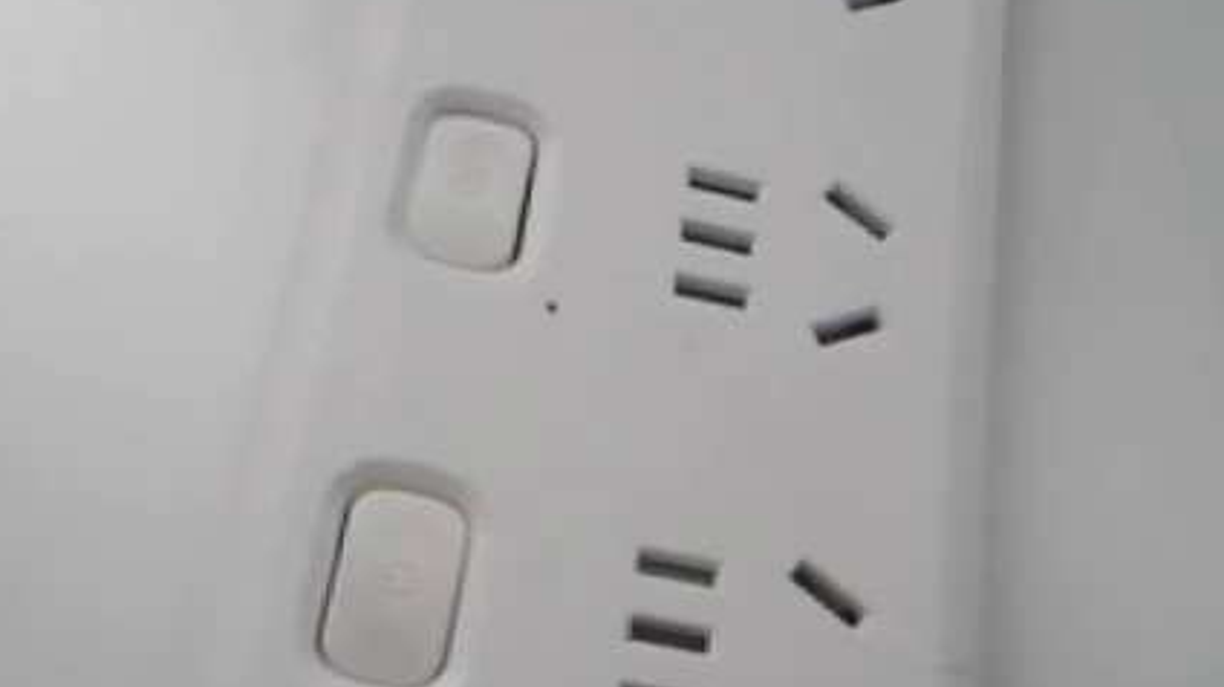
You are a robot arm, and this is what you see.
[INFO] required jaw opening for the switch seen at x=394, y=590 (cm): 1.2
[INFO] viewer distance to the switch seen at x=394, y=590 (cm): 12.4
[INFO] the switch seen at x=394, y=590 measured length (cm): 1.9
